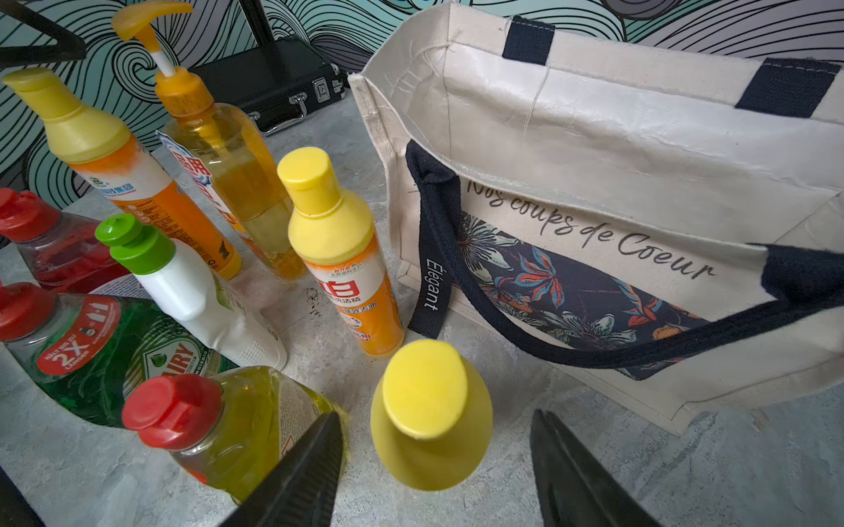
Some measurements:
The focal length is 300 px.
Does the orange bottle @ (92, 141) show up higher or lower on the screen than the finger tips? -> The orange bottle @ (92, 141) is higher in the picture.
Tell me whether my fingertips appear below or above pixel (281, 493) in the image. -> The fingertips appear above pixel (281, 493) in the image.
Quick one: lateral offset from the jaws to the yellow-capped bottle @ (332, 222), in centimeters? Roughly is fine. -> Maybe 6 cm left.
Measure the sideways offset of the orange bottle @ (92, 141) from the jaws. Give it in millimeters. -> My estimate is 281 mm left.
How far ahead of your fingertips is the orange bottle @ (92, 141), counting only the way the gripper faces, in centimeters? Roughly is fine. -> It's 19 cm.
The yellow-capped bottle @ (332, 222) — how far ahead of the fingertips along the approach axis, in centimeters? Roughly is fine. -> 10 cm forward.
